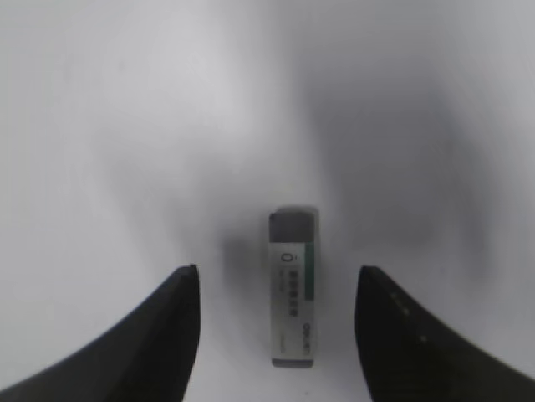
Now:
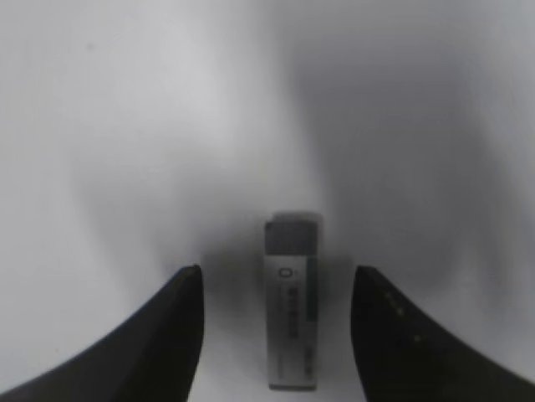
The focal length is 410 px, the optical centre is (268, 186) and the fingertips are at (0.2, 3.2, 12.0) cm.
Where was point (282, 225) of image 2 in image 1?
[284, 216]
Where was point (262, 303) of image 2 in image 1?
[267, 284]
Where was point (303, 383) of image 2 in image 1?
[302, 358]
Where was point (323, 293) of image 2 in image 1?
[320, 278]
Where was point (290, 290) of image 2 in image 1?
[291, 272]
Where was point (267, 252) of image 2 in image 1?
[271, 240]
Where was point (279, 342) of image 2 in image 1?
[281, 319]
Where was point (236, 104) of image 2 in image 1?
[248, 109]
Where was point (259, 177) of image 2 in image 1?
[265, 174]
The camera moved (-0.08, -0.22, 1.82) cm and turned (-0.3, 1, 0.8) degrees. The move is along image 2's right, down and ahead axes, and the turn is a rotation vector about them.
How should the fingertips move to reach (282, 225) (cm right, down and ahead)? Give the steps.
Same point in image 1: (284, 216)
Lens distortion: small, but the parallax is too slight for a reliable depth
Depth by eye ≈ 11.8 cm
Right of the camera = (x - centre x) × depth / focal length = (282 - 268) × 11.8 / 410 = 0.4 cm
Down from the camera = (y - centre y) × depth / focal length = (225 - 186) × 11.8 / 410 = 1.1 cm
From the fingertips = (right, down, depth) - fingertips = (0.4, 1.1, 11.8) - (0.2, 3.2, 12.0) = (0.2, -2.1, -0.2) cm
Would the fingertips close on that exact spot? no
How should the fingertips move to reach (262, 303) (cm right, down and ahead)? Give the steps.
Same point in image 1: (267, 284)
Lens distortion: small
Without the rotation = (267, 284) rotated by (0.3, -1, -0.8) degrees = (261, 282)
Shift in y = 282 - 303 = -21 px
Pixels from centre = 282 - 186 = 96 px
Depth = (focal length × move down - pixels from centre × move ahead) / shift = (410 × (-0.22) - 96 × 1.82) / (-21) = (-90.2 - 174.72) / (-21) = -264.92 / (-21) = 12.6 cm
Right of the camera = (x - centre x) × depth / focal length = (262 - 268) × 12.6 / 410 = -0.2 cm
Down from the camera = (y - centre y) × depth / focal length = (303 - 186) × 12.6 / 410 = 3.6 cm
From the fingertips = (right, down, depth) - fingertips = (-0.2, 3.6, 12.6) - (0.2, 3.2, 12.0) = (-0.4, 0.4, 0.6) cm
Would the fingertips close on that exact spot? yes
